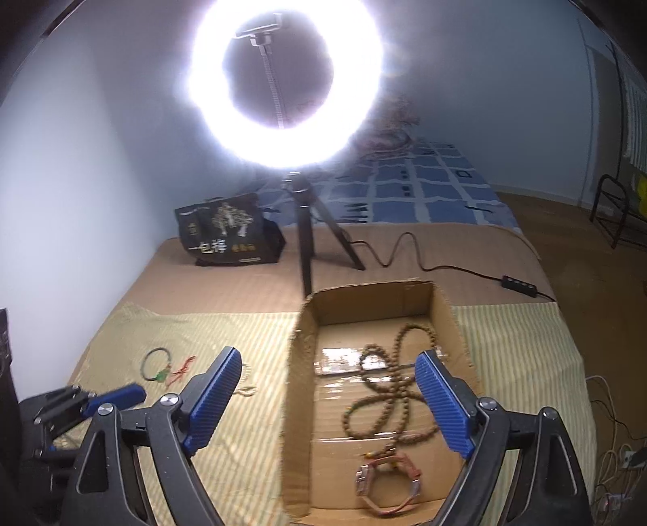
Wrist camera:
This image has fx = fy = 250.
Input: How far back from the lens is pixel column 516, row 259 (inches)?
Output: 14.9 inches from the camera.
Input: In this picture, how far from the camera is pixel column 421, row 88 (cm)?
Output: Maybe 101.9 centimetres.
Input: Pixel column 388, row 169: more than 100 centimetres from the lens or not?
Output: No
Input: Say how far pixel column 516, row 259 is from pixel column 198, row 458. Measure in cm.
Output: I get 61.1 centimetres.
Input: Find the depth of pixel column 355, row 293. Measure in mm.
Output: It's 311 millimetres away.
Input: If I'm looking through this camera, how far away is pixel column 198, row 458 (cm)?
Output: It's roughly 21.9 centimetres from the lens.
